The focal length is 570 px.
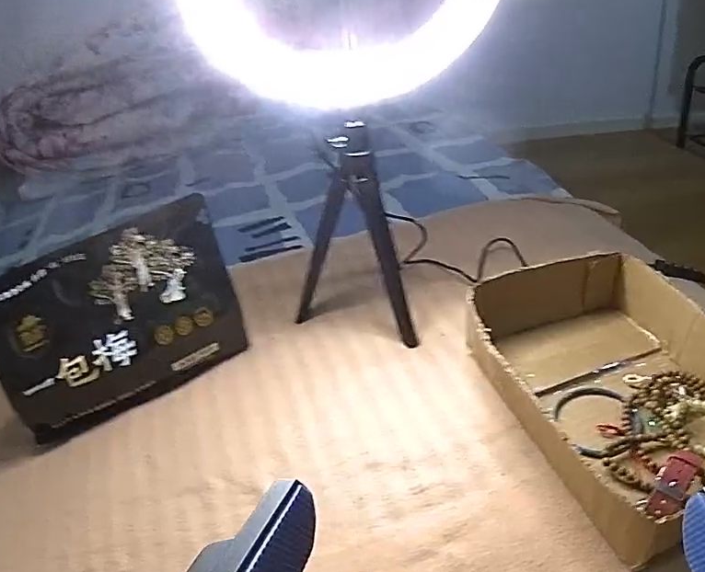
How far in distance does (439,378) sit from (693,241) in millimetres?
1158

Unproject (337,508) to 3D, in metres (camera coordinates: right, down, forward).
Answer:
(-0.015, 0.152, 0.375)

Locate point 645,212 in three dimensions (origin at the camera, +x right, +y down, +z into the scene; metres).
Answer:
(0.814, -0.223, 1.444)

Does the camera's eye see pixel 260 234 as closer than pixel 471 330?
No

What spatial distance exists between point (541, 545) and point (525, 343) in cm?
20.4

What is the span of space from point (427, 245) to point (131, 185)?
26.44 inches

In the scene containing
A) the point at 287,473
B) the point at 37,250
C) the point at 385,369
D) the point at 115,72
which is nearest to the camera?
the point at 287,473

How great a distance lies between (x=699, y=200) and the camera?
147.2cm

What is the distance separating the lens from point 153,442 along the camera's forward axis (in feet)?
1.487

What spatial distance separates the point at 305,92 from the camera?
43.9cm

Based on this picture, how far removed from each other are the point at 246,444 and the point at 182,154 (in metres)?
0.883

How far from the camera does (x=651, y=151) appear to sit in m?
1.844

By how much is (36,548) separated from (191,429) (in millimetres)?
174

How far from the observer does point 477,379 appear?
0.466 meters

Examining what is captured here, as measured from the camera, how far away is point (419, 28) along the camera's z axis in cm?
42.9

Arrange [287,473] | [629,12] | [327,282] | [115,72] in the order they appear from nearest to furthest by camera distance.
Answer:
1. [287,473]
2. [327,282]
3. [115,72]
4. [629,12]

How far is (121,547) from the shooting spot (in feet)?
1.198

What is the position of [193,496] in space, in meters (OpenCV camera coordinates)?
(-0.127, 0.153, 0.400)

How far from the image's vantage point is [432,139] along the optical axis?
107.6cm

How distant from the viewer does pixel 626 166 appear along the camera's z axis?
1732 millimetres

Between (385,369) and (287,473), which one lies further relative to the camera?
(385,369)

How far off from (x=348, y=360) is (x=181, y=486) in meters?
0.189
